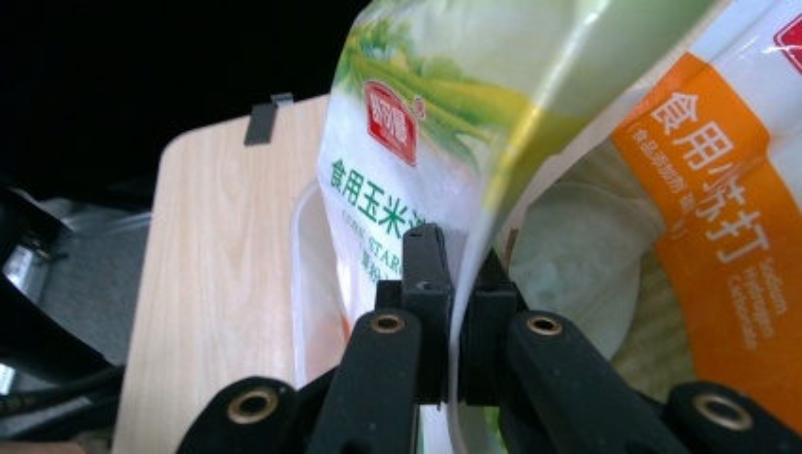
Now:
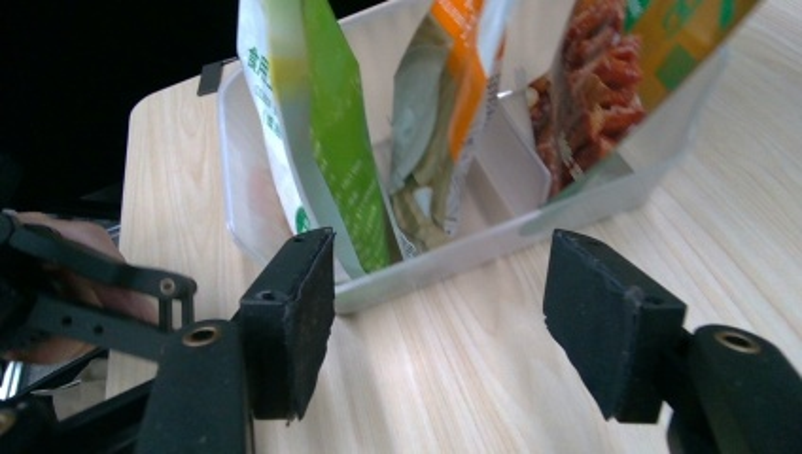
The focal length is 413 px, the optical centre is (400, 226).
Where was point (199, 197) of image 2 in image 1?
[236, 292]
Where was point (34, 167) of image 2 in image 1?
[55, 155]
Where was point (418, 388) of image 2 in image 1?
out of view
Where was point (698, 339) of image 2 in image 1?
on the gripper
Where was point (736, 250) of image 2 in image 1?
out of view
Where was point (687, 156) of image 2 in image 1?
out of view
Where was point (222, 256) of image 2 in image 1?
hidden
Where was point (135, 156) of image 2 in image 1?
[162, 215]
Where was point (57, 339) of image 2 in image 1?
moved
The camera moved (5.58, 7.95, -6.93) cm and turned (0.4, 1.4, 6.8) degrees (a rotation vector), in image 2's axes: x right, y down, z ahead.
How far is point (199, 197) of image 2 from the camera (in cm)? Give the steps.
In image 1: (236, 292)
Lens distortion: small
With the camera's turn undone = (236, 292) rotated by (-0.4, -1.4, -6.8) degrees = (233, 315)
Disparity in y = 315 - 197 = 118 px
Pixels from centre = 315 - 226 = 89 px
Depth = (focal length * move down - pixels from centre * move ahead) / disparity = (413 * 7.95 - 89 * (-6.93)) / 118 = (3283.35 - (-616.77)) / 118 = 3900.12 / 118 = 33.1 cm
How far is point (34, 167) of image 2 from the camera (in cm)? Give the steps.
In image 1: (55, 155)
Lens distortion: small
With the camera's turn undone = (55, 155) rotated by (-0.4, -1.4, -6.8) degrees = (32, 199)
Disparity in y = 199 - 167 = 32 px
Pixels from centre = 199 - 226 = -27 px
Depth = (focal length * move down - pixels from centre * move ahead) / disparity = (413 * 7.95 - (-27) * (-6.93)) / 32 = (3283.35 - 187.11) / 32 = 3096.24 / 32 = 96.8 cm
